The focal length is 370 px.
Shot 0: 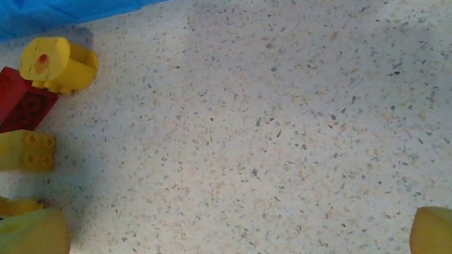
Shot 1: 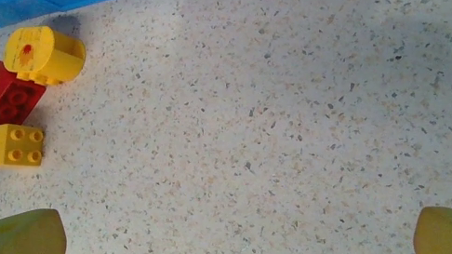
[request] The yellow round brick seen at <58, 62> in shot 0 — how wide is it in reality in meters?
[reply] Roughly 0.048m.
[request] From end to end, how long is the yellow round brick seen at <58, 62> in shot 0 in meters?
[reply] Roughly 0.067m.
